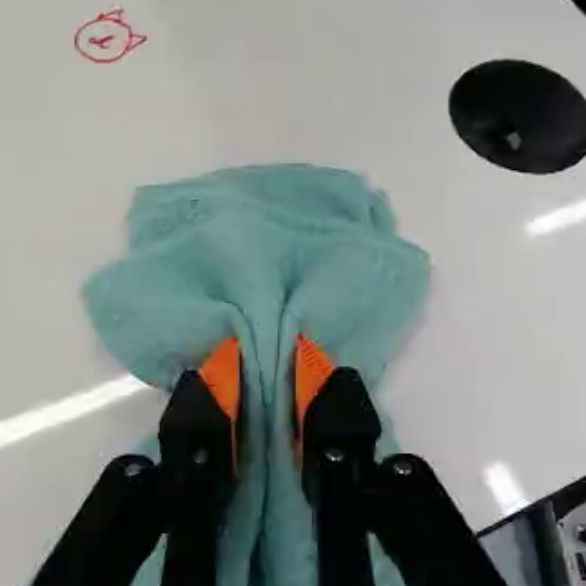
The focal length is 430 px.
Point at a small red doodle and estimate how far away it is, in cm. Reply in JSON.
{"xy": [106, 39], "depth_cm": 30.2}
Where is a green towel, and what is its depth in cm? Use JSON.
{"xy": [263, 238], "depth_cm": 22.0}
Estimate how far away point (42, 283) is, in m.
0.234
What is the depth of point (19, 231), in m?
0.246
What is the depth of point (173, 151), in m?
0.265
